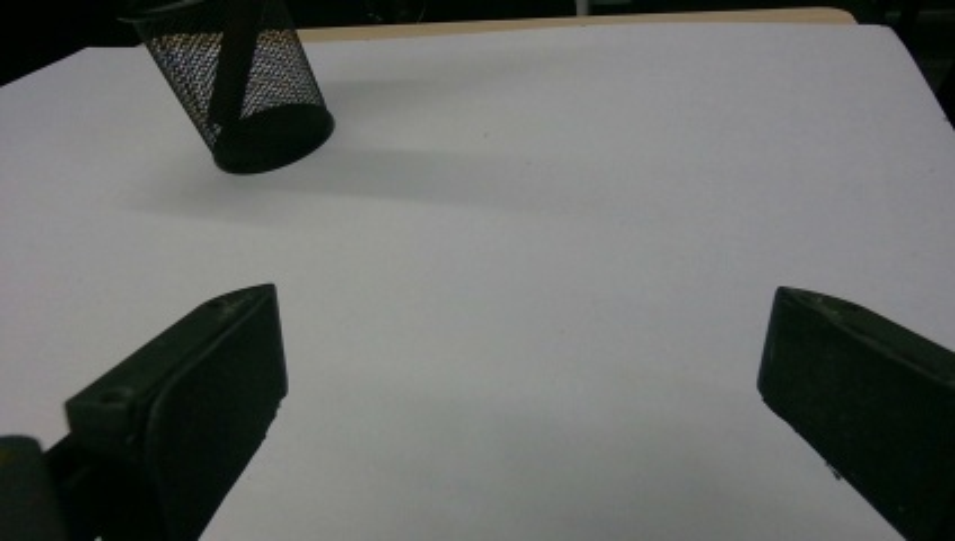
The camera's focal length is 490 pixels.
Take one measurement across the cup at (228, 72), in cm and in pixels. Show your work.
Real size ~ 8.0 cm
Edge pixels: (180, 105), (294, 29)
Apparent size = sqrt((294 - 180)**2 + (105 - 29)**2) = 137 px
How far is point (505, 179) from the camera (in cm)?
25.8
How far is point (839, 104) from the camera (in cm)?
25.9
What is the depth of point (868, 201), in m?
0.206
